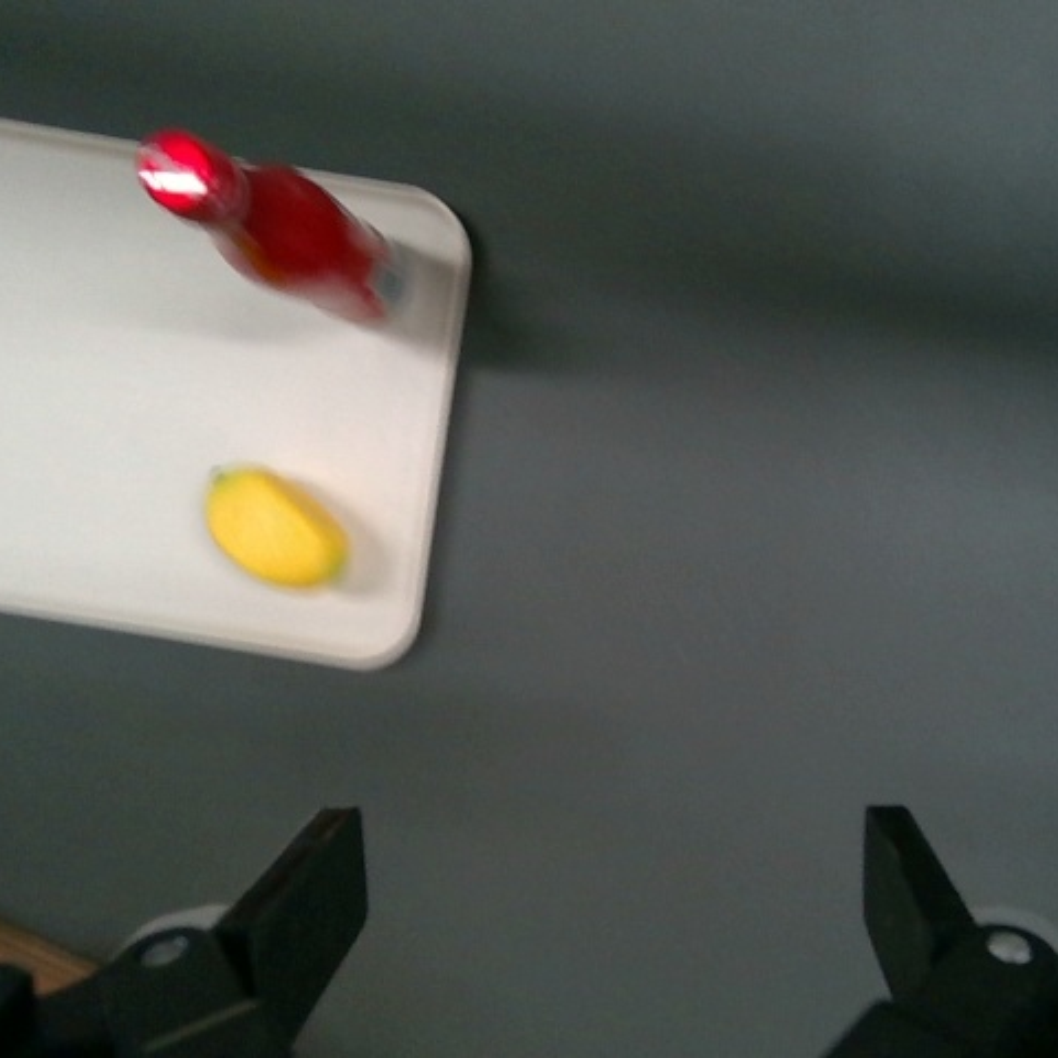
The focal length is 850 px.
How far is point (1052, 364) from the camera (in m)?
0.482
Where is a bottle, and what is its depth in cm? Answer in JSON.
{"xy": [276, 219], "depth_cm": 33.5}
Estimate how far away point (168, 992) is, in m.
0.092
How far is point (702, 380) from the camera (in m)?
0.481
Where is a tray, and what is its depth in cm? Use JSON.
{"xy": [73, 419], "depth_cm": 48.0}
